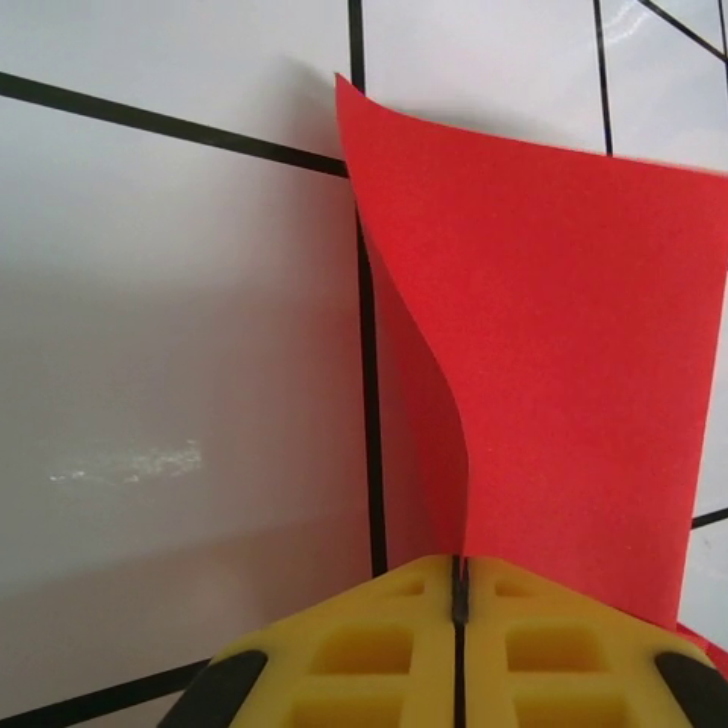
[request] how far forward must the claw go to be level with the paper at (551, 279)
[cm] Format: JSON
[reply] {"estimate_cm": 7.6}
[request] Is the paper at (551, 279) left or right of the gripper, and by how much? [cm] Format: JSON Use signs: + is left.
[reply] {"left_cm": -2.3}
